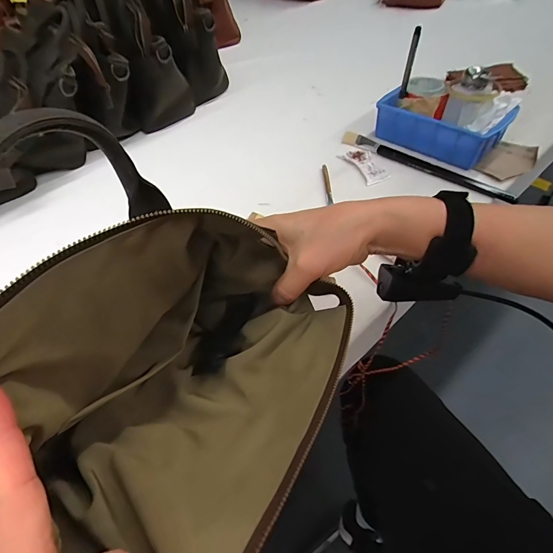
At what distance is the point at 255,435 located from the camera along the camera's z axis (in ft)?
0.779

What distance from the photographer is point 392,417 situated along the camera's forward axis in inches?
22.87

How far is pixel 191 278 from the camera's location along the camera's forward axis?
0.277 meters

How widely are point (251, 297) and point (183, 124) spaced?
1.814 ft

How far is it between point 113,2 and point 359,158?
0.492 meters

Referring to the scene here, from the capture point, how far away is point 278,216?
281 mm

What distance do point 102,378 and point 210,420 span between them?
3.33 inches

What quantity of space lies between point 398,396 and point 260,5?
1.375 metres

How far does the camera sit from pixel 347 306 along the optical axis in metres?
0.283

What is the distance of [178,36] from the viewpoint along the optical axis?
66.6cm

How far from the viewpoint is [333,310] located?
29.4 centimetres

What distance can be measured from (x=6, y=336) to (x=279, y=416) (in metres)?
0.168

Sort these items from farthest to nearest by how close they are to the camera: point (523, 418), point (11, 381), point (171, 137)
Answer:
1. point (171, 137)
2. point (523, 418)
3. point (11, 381)

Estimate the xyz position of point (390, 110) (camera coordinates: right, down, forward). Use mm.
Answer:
(194, -283, 601)

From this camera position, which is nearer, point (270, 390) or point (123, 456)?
point (123, 456)

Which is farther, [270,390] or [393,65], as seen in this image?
[393,65]

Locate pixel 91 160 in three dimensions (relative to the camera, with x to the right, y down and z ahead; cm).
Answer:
(-33.8, -21.2, 64.6)

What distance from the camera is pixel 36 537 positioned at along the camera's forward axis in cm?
13.1

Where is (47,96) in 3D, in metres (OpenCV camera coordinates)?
(-0.346, -0.271, 0.532)

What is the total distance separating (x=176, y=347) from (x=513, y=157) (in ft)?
2.086

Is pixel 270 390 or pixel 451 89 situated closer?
pixel 270 390

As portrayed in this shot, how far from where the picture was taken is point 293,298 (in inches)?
11.26

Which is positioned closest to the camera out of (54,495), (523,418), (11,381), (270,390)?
(11,381)
